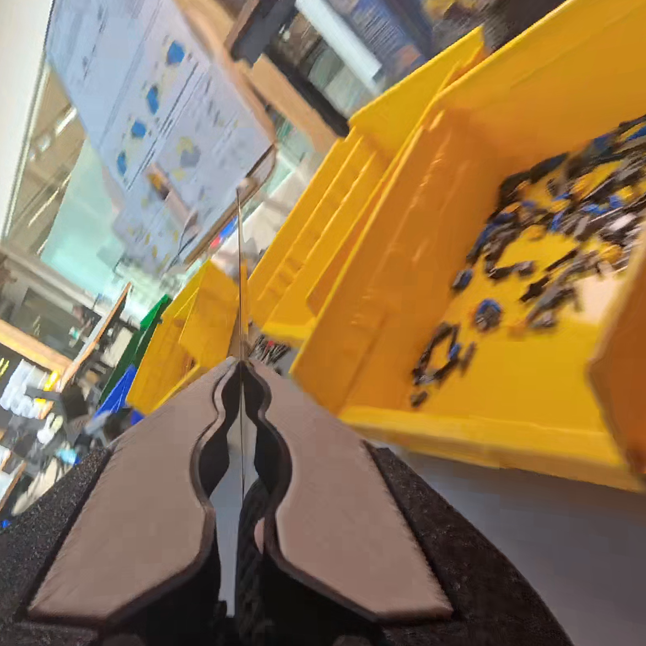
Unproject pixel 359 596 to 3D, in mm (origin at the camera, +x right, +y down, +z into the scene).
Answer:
(5, 41, 62)

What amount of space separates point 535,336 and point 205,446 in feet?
0.952

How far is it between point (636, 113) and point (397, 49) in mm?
403

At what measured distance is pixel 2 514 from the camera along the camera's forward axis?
238.6 cm

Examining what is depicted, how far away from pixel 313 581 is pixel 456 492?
0.858 feet

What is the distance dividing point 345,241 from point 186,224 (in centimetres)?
40.9

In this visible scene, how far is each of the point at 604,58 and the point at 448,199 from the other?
0.121m

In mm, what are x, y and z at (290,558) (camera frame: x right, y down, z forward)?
(-5, 38, 66)

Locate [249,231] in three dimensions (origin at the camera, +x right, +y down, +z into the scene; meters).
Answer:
(-0.183, -0.197, 1.061)

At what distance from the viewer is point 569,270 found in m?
0.342

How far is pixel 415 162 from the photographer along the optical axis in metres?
0.427

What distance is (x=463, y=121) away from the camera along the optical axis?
1.491 ft

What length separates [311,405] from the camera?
0.108 m

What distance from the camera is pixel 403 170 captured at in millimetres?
420

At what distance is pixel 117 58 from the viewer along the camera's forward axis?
702 mm

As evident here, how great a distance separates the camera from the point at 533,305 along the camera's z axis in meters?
0.353

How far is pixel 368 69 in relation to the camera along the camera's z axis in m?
4.063
